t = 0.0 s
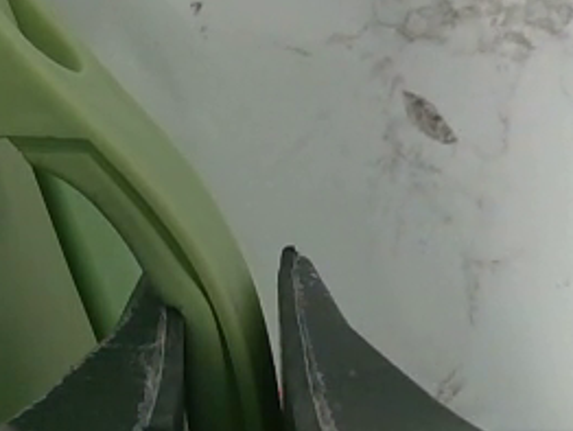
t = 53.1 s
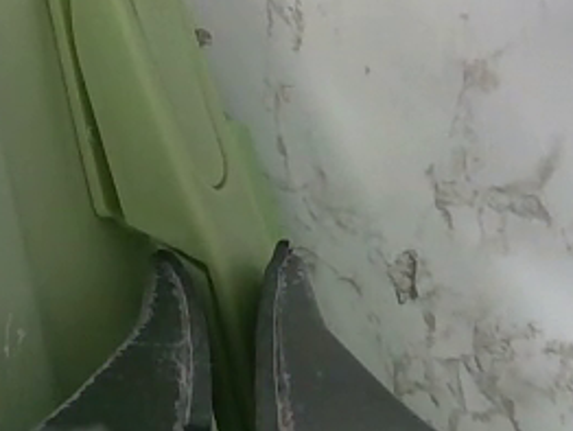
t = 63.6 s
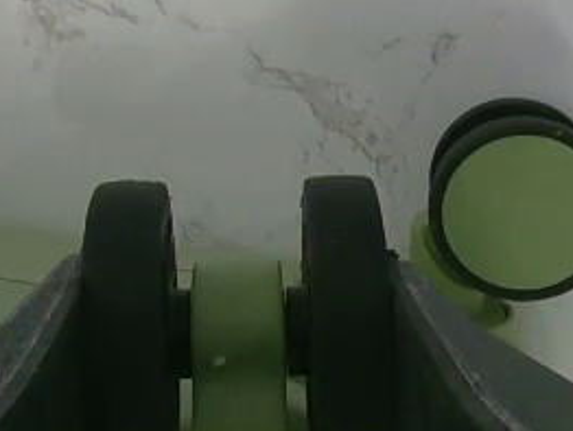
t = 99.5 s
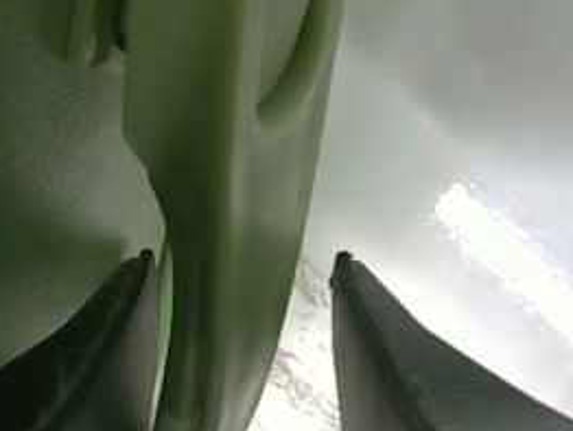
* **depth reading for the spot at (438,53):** 15.8 cm
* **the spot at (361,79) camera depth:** 17.1 cm
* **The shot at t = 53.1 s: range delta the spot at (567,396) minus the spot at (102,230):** 5.8 cm
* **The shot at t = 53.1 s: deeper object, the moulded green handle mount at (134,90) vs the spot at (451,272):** the spot at (451,272)
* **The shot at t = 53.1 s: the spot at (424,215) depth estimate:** 20.0 cm
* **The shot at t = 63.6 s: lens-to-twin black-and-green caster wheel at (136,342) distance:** 12.8 cm
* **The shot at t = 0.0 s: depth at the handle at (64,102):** 10.6 cm
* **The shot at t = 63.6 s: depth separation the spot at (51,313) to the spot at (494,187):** 13.6 cm
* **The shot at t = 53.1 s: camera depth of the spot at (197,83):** 13.3 cm
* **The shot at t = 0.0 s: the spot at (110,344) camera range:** 10.3 cm
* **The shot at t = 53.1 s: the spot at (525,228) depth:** 18.7 cm
